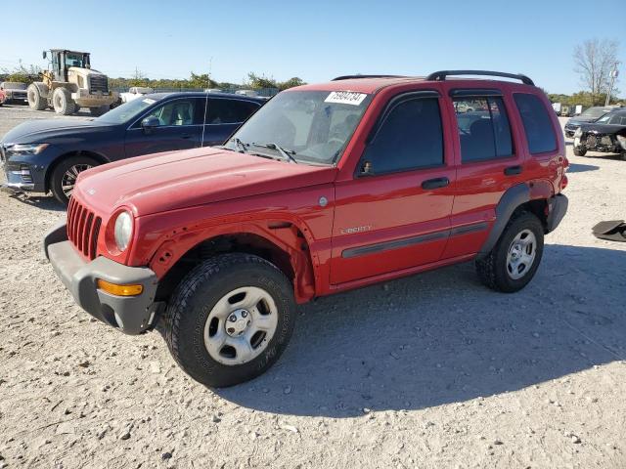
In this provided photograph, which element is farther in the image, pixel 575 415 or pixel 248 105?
pixel 248 105

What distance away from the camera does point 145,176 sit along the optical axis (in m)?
3.41

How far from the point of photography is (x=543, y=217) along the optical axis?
5.02m

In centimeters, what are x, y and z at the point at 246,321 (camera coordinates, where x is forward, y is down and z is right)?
(316, 54, -41)

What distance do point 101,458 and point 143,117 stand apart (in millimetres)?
6053

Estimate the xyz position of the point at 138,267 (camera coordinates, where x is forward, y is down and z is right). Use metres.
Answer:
(2.80, 0.18, -0.96)

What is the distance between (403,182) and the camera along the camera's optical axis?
12.1 ft

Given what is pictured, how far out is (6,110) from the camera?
27.7m

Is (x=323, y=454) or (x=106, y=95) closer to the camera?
(x=323, y=454)

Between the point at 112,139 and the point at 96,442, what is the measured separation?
18.6 feet

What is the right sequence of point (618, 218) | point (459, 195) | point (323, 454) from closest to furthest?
point (323, 454), point (459, 195), point (618, 218)

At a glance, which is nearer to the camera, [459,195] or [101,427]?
[101,427]

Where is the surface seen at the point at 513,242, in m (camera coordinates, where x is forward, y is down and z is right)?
(4.69, 0.08, 1.84)

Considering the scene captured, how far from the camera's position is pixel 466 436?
282 cm

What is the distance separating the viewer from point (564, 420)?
118 inches

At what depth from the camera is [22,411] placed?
2855 mm

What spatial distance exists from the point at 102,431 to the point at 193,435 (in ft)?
1.60

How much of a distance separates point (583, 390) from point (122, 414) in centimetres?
287

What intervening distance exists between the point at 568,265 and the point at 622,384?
252cm

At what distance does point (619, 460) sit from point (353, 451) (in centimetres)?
141

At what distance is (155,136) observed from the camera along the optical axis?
7.63 metres

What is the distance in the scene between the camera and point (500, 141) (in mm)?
4426

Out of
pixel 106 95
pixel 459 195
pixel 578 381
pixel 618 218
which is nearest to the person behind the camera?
pixel 578 381
